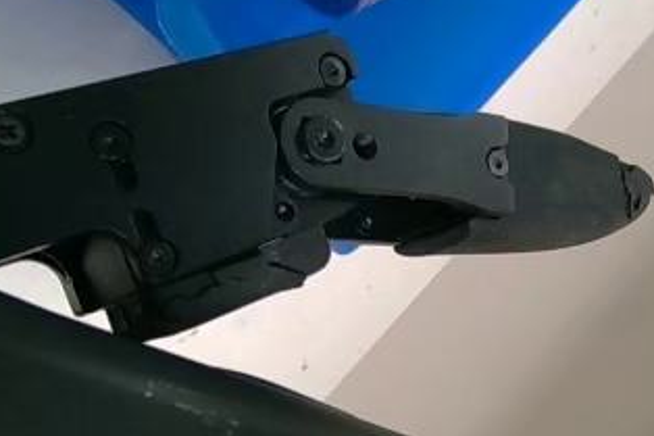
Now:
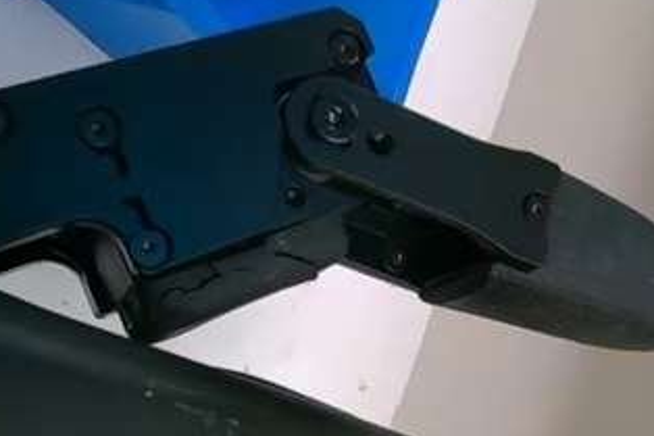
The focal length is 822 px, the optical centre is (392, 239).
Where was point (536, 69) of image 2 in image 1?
[600, 127]
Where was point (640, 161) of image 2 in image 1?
out of view
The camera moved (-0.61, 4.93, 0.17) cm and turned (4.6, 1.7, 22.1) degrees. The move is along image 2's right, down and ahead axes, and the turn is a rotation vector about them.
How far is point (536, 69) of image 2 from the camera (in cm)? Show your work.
In image 1: (600, 127)
Lens distortion: small
Without the rotation = (600, 127) rotated by (-4.6, -1.7, -22.1) degrees = (529, 129)
Shift in y = 129 - 69 = 60 px
Pixels from centre = 129 - 239 = -110 px
Depth = (focal length · move down - pixels from centre · move ahead) / shift = (822 · 4.93 - (-110) · 0.17) / 60 = (4052.46 - (-18.7)) / 60 = 4071.16 / 60 = 67.9 cm
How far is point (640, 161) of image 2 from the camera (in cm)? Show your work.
In image 1: out of view, so can't triangulate
Depth ≈ 68.3 cm
